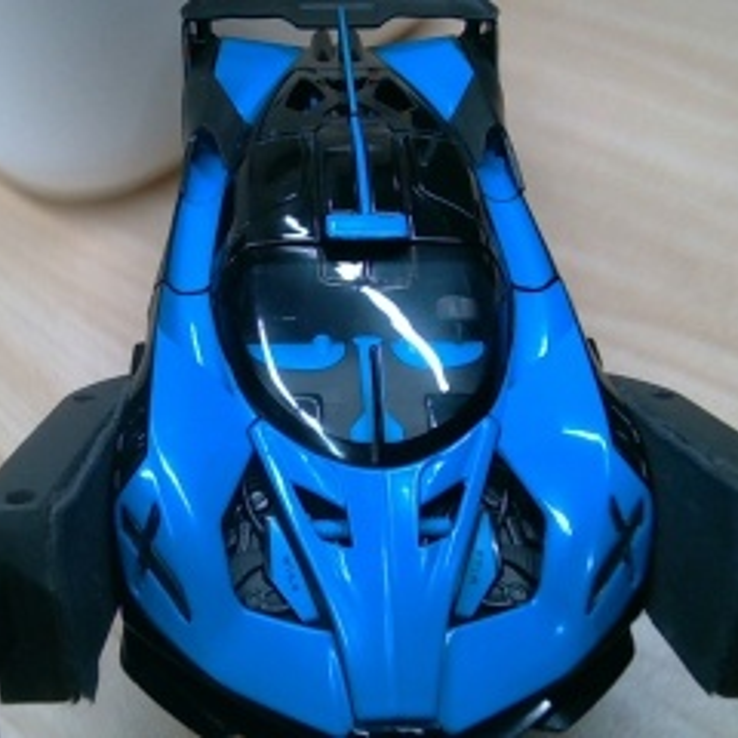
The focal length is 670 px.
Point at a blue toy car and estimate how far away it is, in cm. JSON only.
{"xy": [382, 505], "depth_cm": 6.9}
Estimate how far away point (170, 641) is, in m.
0.07
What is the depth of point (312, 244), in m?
0.08
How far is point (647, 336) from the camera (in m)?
0.15
